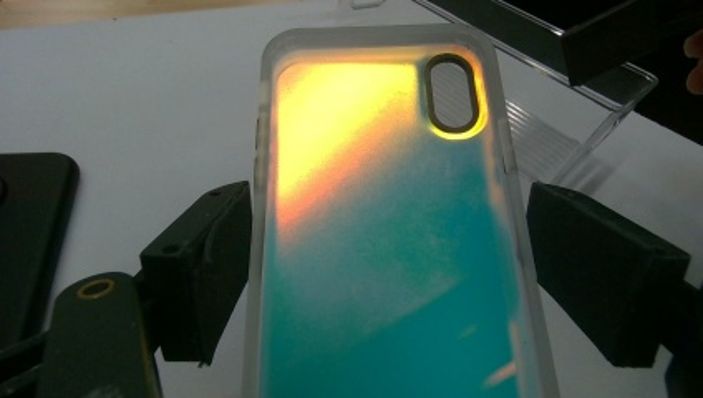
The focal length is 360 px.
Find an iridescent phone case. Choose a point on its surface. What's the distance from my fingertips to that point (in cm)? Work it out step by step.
Where the fingertips would meet: at (384, 219), depth ≈ 11.2 cm
Iridescent phone case: at (393, 312), depth ≈ 7.9 cm
Forward = object depth - fingertip depth = 7.9 - 11.2 = -3.3 cm
Right of the fingertips ≈ -0.1 cm
Down from the fingertips ≈ 1.9 cm
Straight-line distance = √(forward² + right² + down²) = √((-3.3)² + (-0.1)² + 1.9²) = 3.8 cm
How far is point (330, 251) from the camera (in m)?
0.084
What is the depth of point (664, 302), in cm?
6.6
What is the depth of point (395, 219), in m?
0.087
